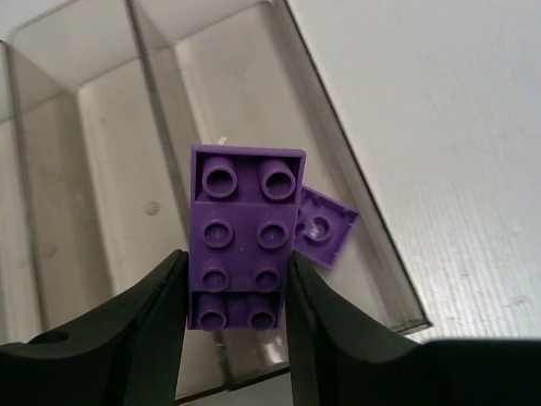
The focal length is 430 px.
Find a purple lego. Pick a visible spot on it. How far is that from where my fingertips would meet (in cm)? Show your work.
Where the fingertips would meet: pixel (238, 261), depth: about 14.9 cm
Purple lego: pixel (245, 188), depth: about 12.5 cm
Forward = object depth - fingertip depth = 12.5 - 14.9 = -2.4 cm
Right of the fingertips: about 0.3 cm
Down from the fingertips: about -2.4 cm
Distance = sqrt(forward^2 + right^2 + down^2) = sqrt((-2.4)^2 + 0.3^2 + (-2.4)^2) = 3.4 cm
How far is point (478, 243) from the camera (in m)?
0.21
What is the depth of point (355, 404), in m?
0.05
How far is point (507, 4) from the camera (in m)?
0.24
